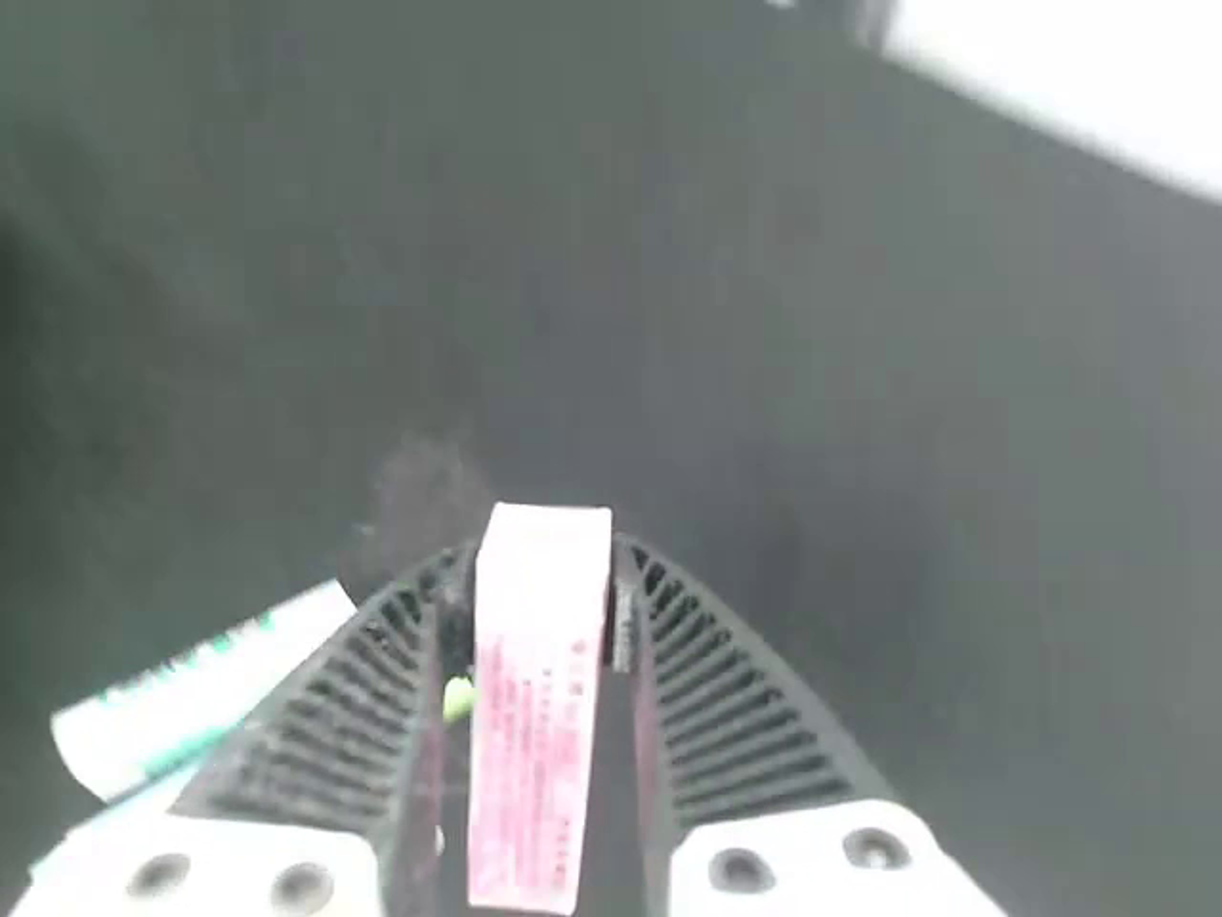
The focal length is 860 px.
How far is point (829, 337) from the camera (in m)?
0.362
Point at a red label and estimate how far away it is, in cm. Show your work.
Location: (539, 705)
Edge pixels: (475, 707), (597, 712)
Size in the image = √((597 − 475)² + (712 − 707)²) = 122 px
Real size ≈ 1.7 cm
Depth = focal length × real size / size in the image = 860 × 1.7 / 122 = 12.0 cm
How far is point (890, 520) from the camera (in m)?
0.346
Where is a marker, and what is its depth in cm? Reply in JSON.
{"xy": [182, 709], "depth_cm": 24.5}
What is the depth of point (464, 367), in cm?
31.1
